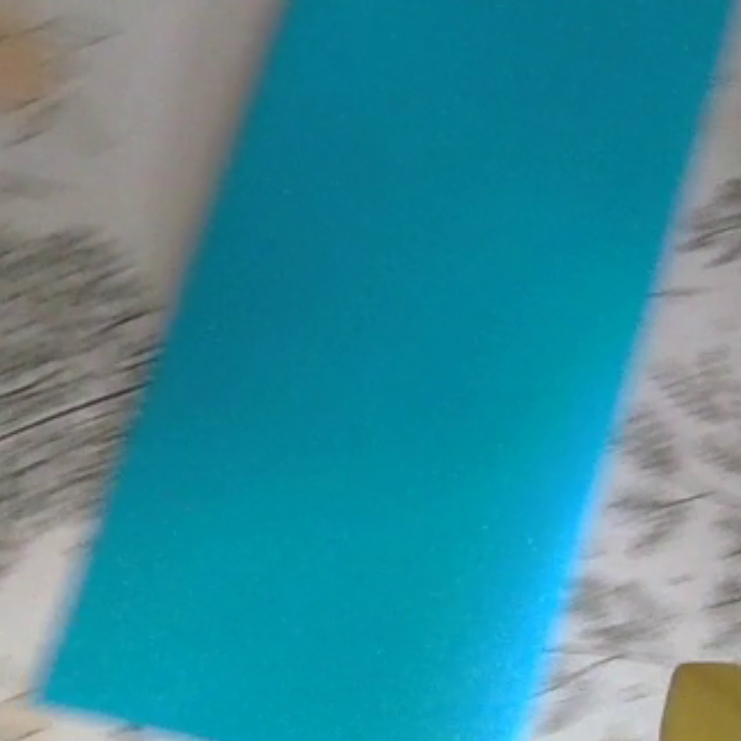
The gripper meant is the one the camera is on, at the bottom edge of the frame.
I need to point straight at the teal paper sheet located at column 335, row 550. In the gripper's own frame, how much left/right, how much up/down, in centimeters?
0.7 right, then 2.7 down

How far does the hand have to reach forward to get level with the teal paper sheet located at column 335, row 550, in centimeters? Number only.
6.7

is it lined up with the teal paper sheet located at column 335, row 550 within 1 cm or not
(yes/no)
No.

